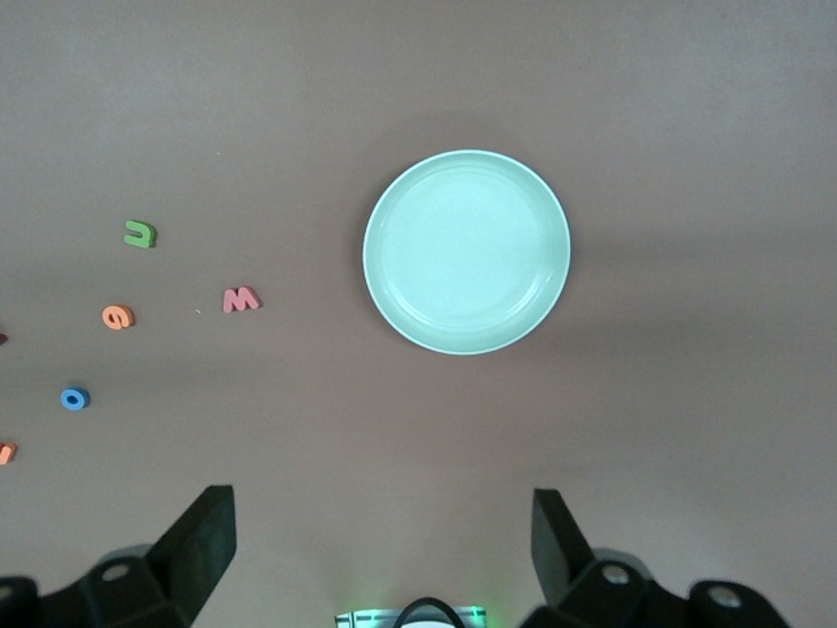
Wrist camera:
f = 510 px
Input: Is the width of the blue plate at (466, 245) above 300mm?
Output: no
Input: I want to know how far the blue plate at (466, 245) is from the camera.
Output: 49.9cm
